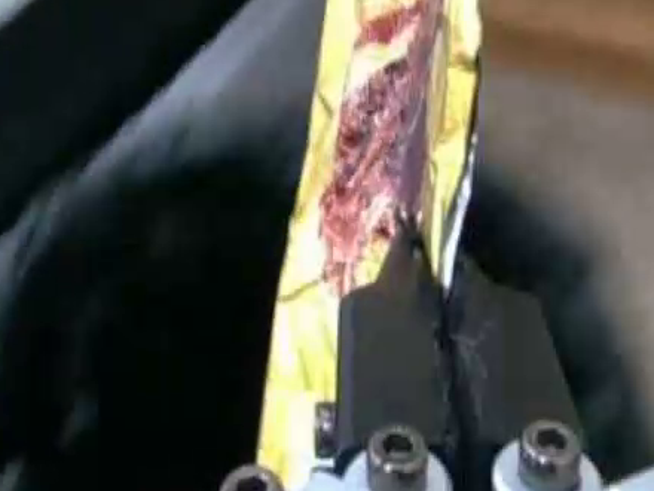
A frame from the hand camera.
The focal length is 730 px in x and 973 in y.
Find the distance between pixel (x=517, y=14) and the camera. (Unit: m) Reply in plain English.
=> About 0.863 meters from the camera.
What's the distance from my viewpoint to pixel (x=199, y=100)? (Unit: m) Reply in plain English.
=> It's 0.731 meters away.
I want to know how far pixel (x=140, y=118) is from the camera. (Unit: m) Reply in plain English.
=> Maybe 0.723 meters.
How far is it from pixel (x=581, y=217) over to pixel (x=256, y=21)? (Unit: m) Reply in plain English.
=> ~0.374 meters
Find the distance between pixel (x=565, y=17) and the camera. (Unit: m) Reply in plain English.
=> Maybe 0.826 meters.
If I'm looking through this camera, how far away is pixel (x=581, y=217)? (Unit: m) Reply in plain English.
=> 0.735 meters, roughly.
